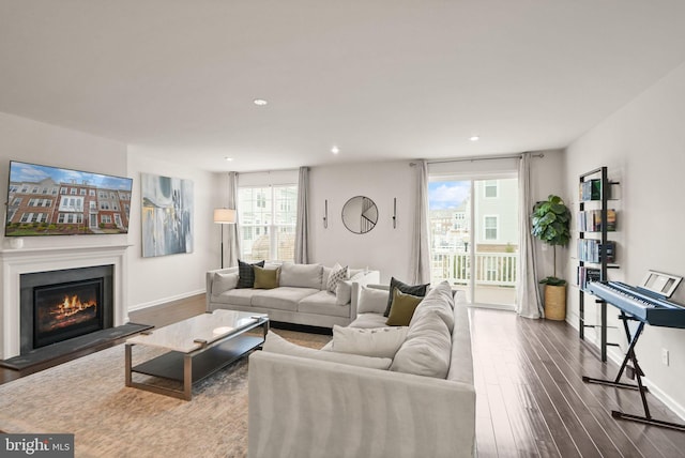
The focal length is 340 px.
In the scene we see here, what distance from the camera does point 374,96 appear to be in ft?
10.3

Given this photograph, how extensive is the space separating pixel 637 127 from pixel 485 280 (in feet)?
11.0

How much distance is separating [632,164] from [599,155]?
735 mm

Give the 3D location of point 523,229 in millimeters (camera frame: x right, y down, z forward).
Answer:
(2892, 9, 5418)

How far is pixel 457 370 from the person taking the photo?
1.60 metres

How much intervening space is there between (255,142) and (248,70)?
2297 millimetres

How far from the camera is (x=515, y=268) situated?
575cm

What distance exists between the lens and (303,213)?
21.9ft

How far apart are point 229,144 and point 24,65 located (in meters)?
2.54

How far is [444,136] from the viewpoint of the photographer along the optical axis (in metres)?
4.48

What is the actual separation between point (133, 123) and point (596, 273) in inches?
217

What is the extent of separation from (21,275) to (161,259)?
92.8 inches

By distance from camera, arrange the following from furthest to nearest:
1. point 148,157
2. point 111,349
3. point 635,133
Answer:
point 148,157
point 111,349
point 635,133

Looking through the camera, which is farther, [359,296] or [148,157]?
[148,157]

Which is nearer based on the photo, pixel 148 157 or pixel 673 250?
pixel 673 250

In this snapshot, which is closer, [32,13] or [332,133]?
[32,13]

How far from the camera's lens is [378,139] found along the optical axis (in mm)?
4656

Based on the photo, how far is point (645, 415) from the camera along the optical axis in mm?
2473

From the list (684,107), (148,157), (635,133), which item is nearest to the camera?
(684,107)

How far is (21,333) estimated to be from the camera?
148 inches

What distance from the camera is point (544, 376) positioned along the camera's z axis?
10.4ft

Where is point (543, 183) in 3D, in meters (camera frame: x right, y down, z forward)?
(3.18, -0.72, 5.39)

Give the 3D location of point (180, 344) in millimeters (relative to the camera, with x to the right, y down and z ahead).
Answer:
(-1360, 965, 2852)
